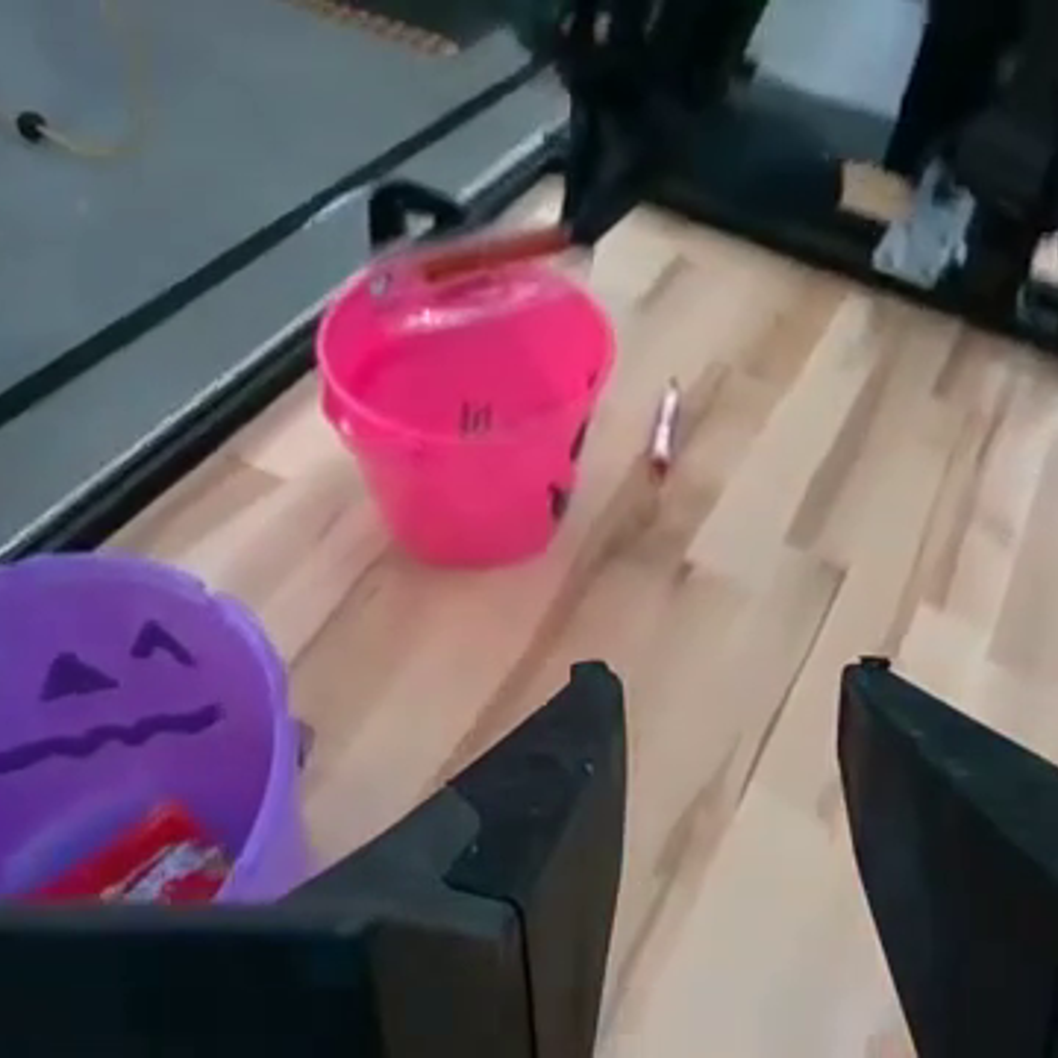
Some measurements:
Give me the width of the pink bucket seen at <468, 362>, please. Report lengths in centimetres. About 12.3 cm, judging by the image.
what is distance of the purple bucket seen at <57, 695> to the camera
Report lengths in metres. Depth: 0.375 m.
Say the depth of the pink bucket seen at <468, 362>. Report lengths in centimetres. About 55.6 cm from the camera.
